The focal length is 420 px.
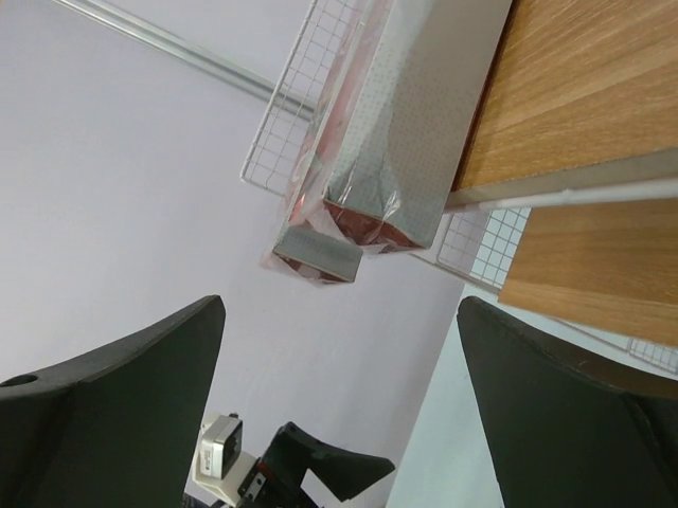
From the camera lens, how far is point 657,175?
79 millimetres

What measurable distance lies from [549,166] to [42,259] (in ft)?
2.626

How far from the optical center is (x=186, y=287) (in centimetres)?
74.7

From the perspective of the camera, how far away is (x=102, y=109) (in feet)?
2.265

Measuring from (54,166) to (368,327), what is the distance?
2.065 ft

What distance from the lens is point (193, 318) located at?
0.121 metres

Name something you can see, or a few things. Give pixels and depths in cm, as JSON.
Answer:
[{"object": "cartons", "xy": [408, 138], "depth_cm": 12.7}]

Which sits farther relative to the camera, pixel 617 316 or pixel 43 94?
pixel 43 94

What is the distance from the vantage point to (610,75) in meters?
0.090

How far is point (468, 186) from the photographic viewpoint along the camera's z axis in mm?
131

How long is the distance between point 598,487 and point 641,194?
5.8 cm

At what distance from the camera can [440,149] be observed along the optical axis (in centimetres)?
13.1

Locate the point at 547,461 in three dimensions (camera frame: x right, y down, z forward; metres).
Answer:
(0.043, 0.043, 0.086)

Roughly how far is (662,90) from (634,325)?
20.4 centimetres

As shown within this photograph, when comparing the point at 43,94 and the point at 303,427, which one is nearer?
the point at 43,94

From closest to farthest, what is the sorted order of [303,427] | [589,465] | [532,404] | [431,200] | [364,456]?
[589,465], [532,404], [431,200], [364,456], [303,427]

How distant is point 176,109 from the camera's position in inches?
28.44

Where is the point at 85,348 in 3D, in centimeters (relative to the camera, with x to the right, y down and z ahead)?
(-44.5, 15.8, 70.6)
